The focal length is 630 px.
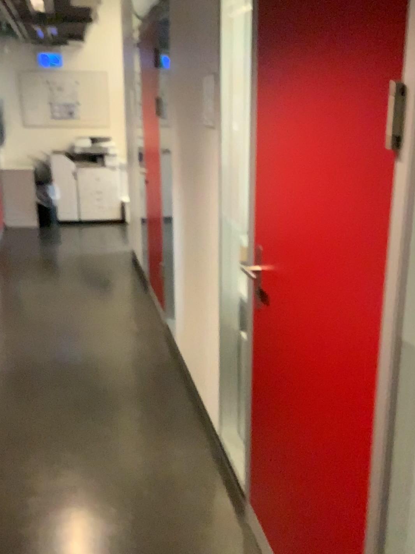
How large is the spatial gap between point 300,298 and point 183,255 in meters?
1.82

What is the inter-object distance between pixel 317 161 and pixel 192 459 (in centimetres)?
180

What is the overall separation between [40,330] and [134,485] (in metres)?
2.24

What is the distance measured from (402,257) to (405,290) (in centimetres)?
6

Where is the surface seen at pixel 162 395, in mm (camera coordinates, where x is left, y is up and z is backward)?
(258, -688, -3648)

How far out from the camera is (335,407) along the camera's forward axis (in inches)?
62.7

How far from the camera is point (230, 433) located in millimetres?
2919

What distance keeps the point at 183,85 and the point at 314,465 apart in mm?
2120

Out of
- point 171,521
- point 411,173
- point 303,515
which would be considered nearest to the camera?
point 411,173

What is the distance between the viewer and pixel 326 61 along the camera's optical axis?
4.95ft

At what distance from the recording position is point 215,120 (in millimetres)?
2821

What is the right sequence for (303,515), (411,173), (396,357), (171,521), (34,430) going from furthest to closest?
(34,430) > (171,521) > (303,515) > (396,357) > (411,173)

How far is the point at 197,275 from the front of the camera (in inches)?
129

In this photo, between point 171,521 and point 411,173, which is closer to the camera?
point 411,173

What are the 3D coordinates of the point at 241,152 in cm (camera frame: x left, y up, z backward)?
(-14, 51, -257)

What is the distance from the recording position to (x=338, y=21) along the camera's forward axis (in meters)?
1.43

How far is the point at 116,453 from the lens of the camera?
118 inches

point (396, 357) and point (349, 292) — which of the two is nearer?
point (396, 357)

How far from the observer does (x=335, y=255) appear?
1.54m

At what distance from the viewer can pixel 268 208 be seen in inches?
80.2

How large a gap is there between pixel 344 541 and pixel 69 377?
8.54ft

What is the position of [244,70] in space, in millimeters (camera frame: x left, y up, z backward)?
(-147, 810, -2484)

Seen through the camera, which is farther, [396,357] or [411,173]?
[396,357]
